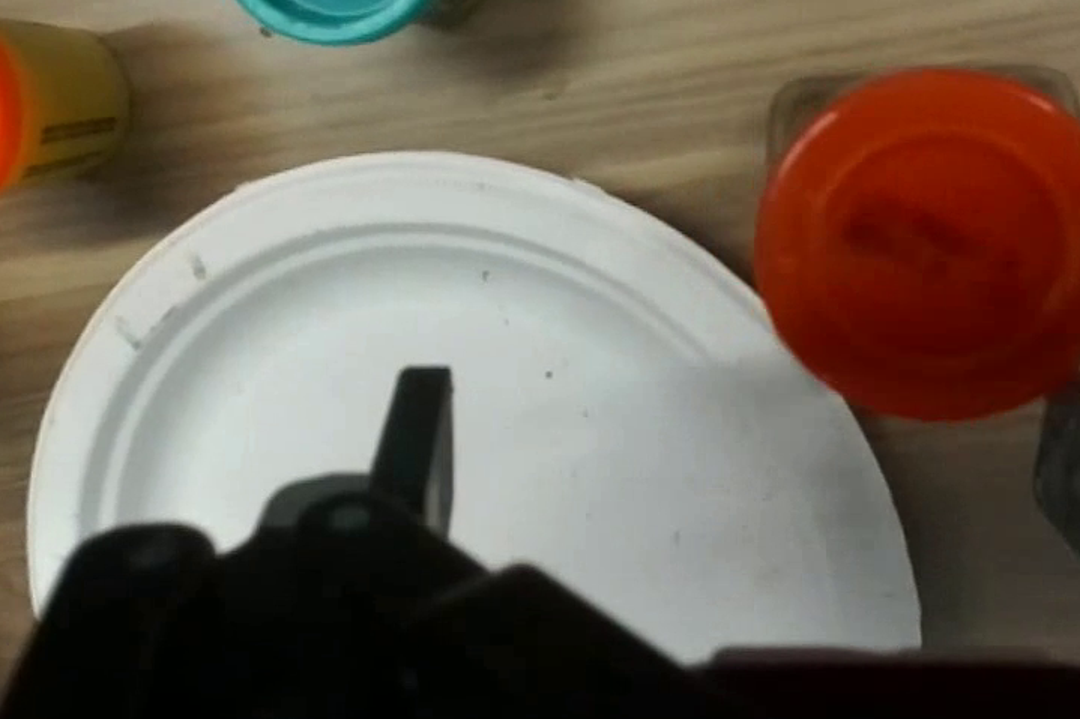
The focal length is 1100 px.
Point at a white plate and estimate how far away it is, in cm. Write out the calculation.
Pixel: (667, 469)
Endpoints: (67, 365), (860, 431)
Size in the image = √((860 − 67)² + (431 − 365)²) = 796 px
True size ≈ 18.6 cm
Distance = focal length × true size ÷ size in the image = 1100 × 18.6 ÷ 796 = 25.7 cm
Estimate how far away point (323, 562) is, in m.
0.108
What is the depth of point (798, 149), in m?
0.136
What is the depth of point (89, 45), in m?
0.269
